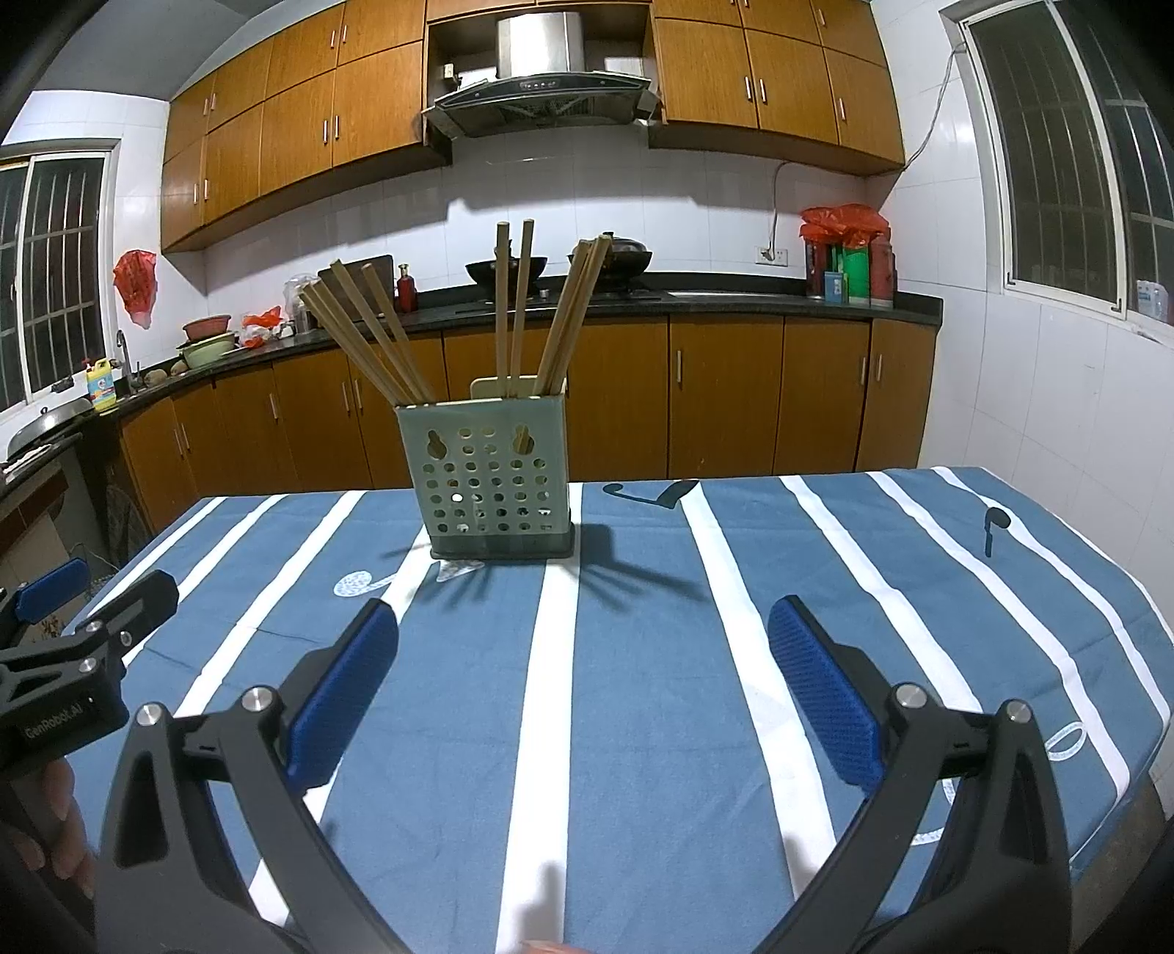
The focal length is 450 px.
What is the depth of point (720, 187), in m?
1.71
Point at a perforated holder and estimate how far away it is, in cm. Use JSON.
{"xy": [486, 459], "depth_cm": 35.2}
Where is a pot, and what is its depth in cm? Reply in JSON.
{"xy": [629, 256], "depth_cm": 151.3}
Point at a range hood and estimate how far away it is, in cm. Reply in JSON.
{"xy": [523, 100], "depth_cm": 126.1}
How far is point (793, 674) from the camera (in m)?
0.09
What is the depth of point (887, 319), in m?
1.39
